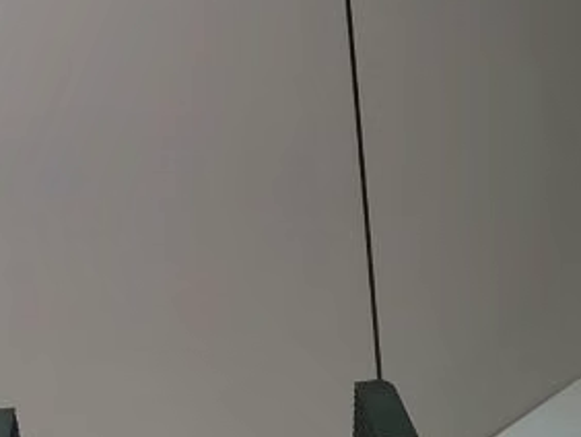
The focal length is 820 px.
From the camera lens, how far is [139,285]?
418 millimetres

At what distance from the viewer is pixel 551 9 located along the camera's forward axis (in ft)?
2.12

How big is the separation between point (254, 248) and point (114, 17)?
0.519ft

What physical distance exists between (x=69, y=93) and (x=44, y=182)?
4.4 centimetres

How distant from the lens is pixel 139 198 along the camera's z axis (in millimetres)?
410

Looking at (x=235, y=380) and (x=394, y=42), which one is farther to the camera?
(x=394, y=42)

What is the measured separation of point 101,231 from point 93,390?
0.08 metres

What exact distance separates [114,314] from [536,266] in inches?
15.43

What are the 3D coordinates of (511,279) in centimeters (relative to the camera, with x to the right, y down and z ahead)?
(16.6, 4.5, 66.1)

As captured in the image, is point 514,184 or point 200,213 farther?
point 514,184

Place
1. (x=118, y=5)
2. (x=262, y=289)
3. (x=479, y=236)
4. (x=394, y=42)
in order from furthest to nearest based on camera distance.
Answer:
(x=479, y=236) → (x=394, y=42) → (x=262, y=289) → (x=118, y=5)

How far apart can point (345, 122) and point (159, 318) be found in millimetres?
171

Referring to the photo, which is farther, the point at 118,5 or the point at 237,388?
the point at 237,388

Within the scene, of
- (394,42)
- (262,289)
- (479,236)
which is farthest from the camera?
(479,236)

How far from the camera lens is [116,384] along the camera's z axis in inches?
16.45

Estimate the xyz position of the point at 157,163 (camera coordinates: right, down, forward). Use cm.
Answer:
(-6.9, -2.8, 41.5)

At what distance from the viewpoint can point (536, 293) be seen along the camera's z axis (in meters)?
0.69

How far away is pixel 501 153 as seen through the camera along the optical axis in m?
0.63

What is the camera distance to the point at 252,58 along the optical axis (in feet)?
1.48

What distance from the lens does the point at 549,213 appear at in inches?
26.97

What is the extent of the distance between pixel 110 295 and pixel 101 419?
0.211 feet

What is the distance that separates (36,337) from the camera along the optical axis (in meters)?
0.38

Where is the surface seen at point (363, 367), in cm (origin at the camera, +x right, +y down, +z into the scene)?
(4.5, 9.7, 55.5)
